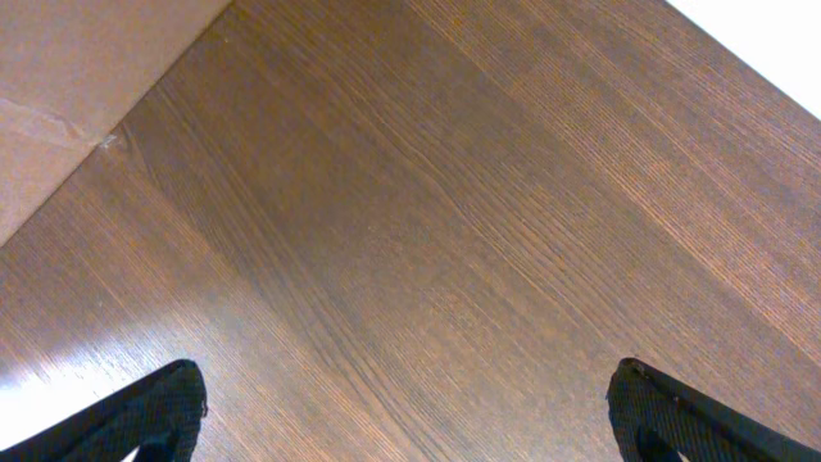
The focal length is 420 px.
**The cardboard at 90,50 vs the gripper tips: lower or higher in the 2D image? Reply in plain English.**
The cardboard at 90,50 is higher in the 2D image.

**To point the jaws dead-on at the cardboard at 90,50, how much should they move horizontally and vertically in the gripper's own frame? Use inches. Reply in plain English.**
The sideways and vertical offset from the gripper's axis to the cardboard at 90,50 is 10.2 inches left and 2.3 inches up.

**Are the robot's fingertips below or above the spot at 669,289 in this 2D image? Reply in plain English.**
In the 2D image, the robot's fingertips are below the spot at 669,289.

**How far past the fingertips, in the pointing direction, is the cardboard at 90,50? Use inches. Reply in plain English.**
Counting only the direction the gripper points, the cardboard at 90,50 is ahead of the jaw tips by 11.4 inches.

